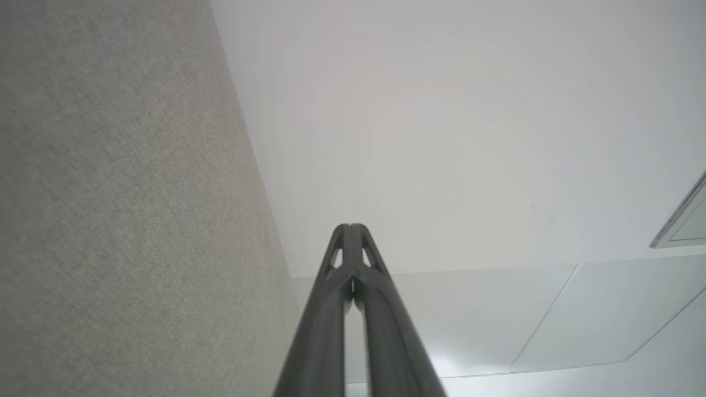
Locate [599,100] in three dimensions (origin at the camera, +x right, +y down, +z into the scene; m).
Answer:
(0.441, -0.156, 0.459)

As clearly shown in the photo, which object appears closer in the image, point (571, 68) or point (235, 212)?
point (235, 212)

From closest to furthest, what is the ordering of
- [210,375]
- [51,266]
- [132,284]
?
[51,266]
[132,284]
[210,375]

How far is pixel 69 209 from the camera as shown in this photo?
5.17 inches

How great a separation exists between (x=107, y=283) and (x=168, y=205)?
67 millimetres

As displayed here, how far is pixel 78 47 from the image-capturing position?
140 millimetres

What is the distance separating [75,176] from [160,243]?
72 mm

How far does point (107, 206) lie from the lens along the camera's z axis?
15.2 cm

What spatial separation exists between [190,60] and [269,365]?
1.344 feet

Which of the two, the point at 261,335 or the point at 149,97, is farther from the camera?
the point at 261,335

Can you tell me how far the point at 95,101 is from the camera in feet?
0.488

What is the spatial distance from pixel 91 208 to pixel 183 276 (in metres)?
0.091

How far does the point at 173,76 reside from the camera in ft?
0.726

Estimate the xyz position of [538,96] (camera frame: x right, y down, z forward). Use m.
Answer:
(0.328, -0.161, 0.461)

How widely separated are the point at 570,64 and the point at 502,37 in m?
0.126

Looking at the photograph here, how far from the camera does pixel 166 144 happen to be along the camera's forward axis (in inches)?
8.07

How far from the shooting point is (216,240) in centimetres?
26.5

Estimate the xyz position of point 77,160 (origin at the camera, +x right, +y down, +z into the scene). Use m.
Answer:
(-0.143, -0.015, 0.137)

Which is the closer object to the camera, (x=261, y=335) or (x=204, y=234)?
(x=204, y=234)

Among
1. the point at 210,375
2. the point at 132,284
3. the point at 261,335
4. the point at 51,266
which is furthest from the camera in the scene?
the point at 261,335

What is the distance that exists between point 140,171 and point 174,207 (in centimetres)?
3.9

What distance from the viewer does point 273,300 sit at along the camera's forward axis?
0.429m

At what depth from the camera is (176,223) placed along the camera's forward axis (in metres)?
0.208
